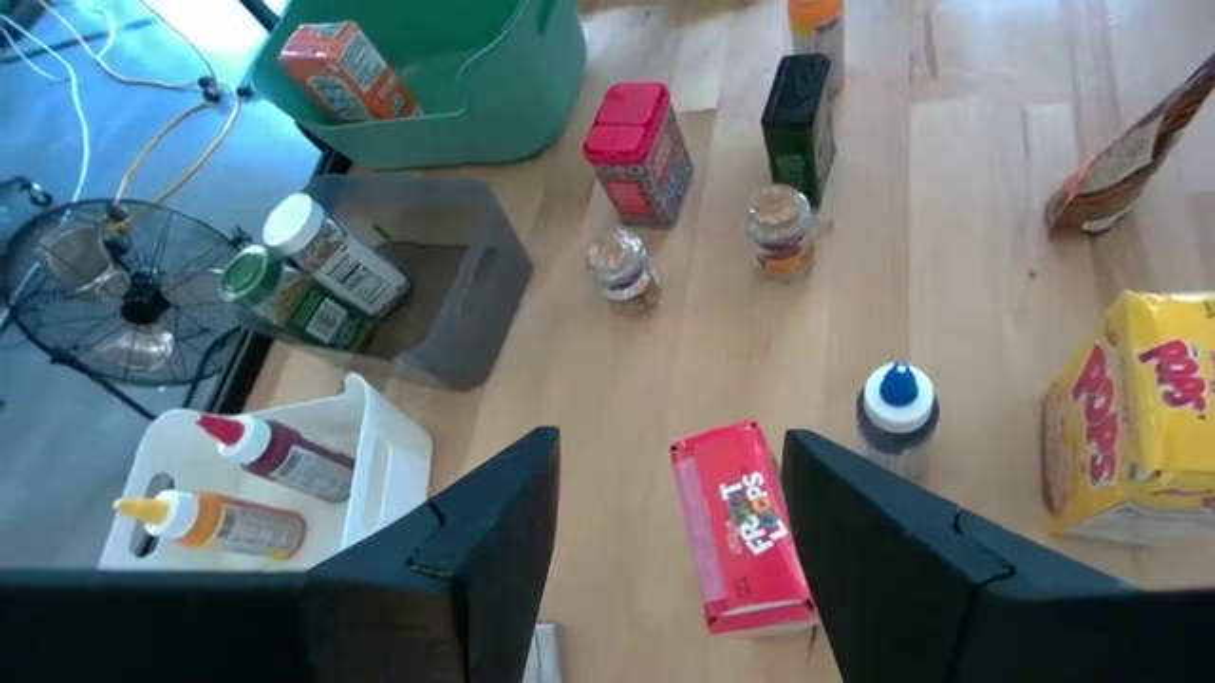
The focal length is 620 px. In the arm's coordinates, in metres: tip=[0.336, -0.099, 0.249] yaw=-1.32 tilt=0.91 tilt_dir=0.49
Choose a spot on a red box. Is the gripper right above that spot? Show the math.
Red box: pixel (735, 518)
Going straight down, the gripper lands at: (752, 577)
Error right in the picture: about -0.004 m
Error up in the picture: about 0.021 m
Picture right, in the arm's axes = (cos(yaw), sin(yaw)) = (cos(-1.32), sin(-1.32)) = (0.248, -0.969)
Picture up, in the arm's axes = (-sin(yaw), cos(yaw)) = (0.969, 0.248)
Move = error right * picture right + error up * picture up = -0.004 * (0.248, -0.969) + 0.021 * (0.969, 0.248) = (0.019, 0.009) m
Target = tip + move = (0.336, -0.099) + (0.019, 0.009) = (0.355, -0.090) m
Distance to move = sqrt(0.019^2 + 0.009^2) = 0.021 m
Lined up (within 0.02 m)? 0.021 >= 0.02, so no
